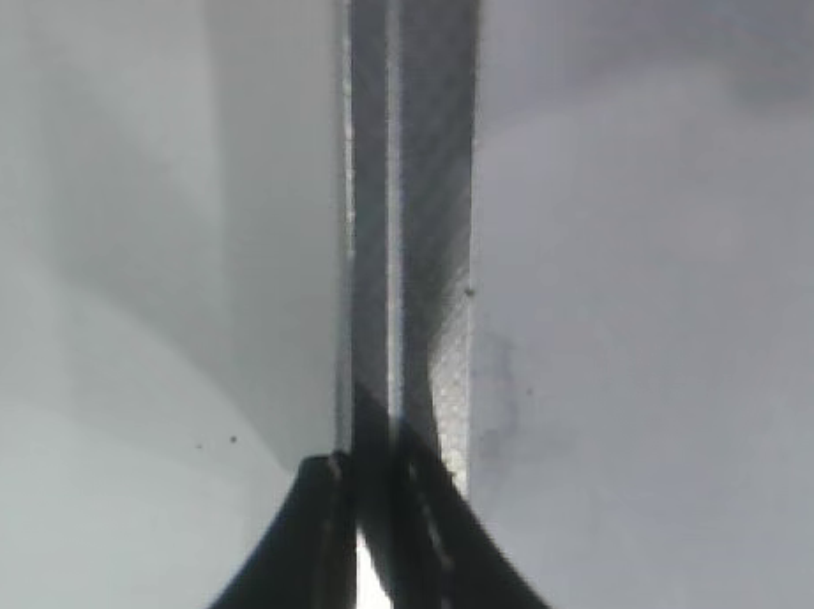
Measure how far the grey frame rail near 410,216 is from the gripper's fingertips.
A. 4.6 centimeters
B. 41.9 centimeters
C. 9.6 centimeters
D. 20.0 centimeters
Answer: A
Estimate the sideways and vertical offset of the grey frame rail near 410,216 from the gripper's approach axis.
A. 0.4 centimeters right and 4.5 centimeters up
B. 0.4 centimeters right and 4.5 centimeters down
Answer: A
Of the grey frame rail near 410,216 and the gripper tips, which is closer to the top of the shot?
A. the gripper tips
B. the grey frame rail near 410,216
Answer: B
